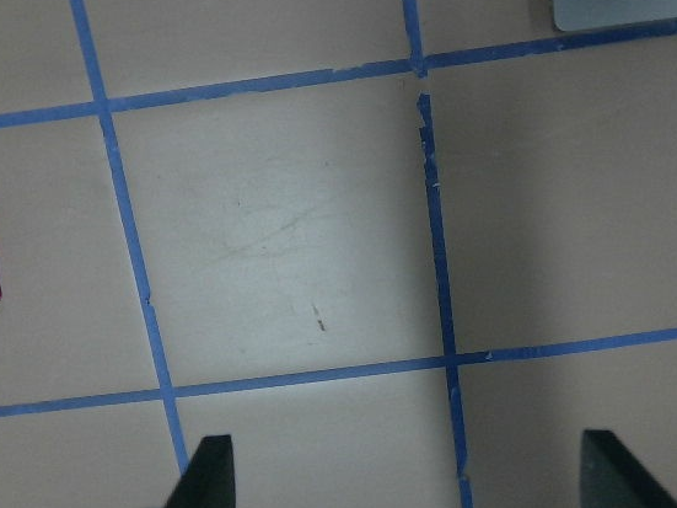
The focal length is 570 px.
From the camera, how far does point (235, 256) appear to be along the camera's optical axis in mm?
460

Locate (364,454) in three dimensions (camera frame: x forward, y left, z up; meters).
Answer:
(0.502, -0.023, -0.175)

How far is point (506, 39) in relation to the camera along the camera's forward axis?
0.408 m

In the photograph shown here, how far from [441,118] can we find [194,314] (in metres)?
0.253

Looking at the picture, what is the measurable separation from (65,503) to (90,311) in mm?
190

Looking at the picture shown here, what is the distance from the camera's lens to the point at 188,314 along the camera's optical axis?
475mm

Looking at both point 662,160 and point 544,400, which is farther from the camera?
point 544,400

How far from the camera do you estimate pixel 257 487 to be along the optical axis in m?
0.516

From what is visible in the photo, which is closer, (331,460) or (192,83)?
(192,83)

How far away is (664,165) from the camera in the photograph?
425 millimetres

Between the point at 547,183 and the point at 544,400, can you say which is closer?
the point at 547,183

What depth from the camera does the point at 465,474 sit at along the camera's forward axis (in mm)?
503

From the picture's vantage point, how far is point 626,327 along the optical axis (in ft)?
1.512

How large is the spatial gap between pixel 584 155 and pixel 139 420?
428 mm

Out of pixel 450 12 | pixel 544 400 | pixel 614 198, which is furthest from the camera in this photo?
pixel 544 400

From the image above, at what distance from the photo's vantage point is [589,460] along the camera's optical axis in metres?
0.139

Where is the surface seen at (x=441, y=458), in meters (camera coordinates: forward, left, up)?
(0.499, -0.090, -0.178)

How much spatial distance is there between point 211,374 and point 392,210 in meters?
0.206

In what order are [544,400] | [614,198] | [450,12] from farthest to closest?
[544,400] > [614,198] > [450,12]

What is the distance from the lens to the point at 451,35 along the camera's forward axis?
1.341 ft

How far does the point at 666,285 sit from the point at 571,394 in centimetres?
11.8

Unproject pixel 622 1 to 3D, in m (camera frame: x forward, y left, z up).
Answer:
(0.392, -0.201, 0.179)

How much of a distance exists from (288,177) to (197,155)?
71mm
